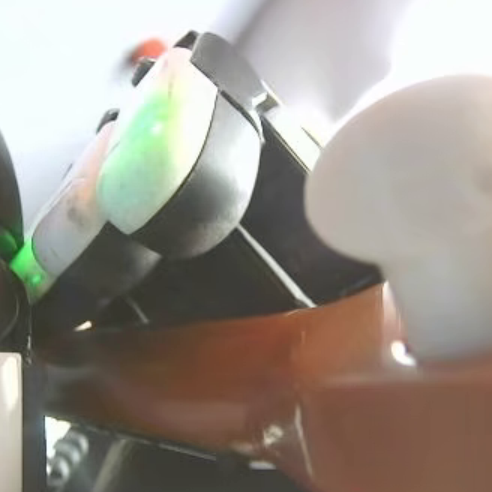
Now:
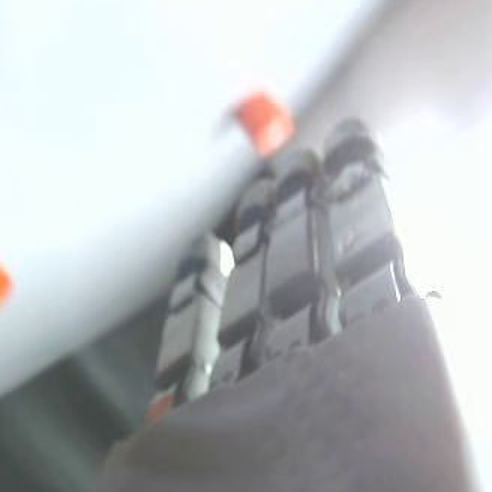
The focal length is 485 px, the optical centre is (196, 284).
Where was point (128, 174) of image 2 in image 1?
[30, 95]
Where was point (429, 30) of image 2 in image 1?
[319, 12]
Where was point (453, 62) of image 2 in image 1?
[338, 43]
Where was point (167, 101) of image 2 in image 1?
[65, 18]
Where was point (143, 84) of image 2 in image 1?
out of view
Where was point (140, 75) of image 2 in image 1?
out of view
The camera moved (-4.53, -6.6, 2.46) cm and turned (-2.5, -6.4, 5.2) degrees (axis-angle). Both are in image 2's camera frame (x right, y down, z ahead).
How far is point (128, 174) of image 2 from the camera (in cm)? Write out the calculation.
Match in image 1: (30, 95)
Lens distortion: small
Without the rotation = (30, 95) rotated by (2.5, 6.4, -5.2) degrees = (69, 90)
Shift in y = 90 - 174 = -84 px
Pixels from centre = 90 - 284 = -194 px
Depth = (focal length · move down - pixels from centre · move ahead) / shift = (485 · (-6.6) - (-194) · 2.46) / (-84) = (-3201 - (-477.24)) / (-84) = -2723.76 / (-84) = 32.4 cm
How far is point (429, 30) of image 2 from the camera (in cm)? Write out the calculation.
Match in image 1: (319, 12)
Lens distortion: small
Without the rotation = (319, 12) rotated by (2.5, 6.4, -5.2) degrees = (355, -40)
Shift in x = 355 - 429 = -74 px
Pixels from centre = 355 - 196 = 159 px
Depth = (focal length · move right - pixels from centre · move ahead) / shift = (485 · (-4.53) - 159 · 2.46) / (-74) = (-2197.05 - 391.14) / (-74) = -2588.19 / (-74) = 35.0 cm
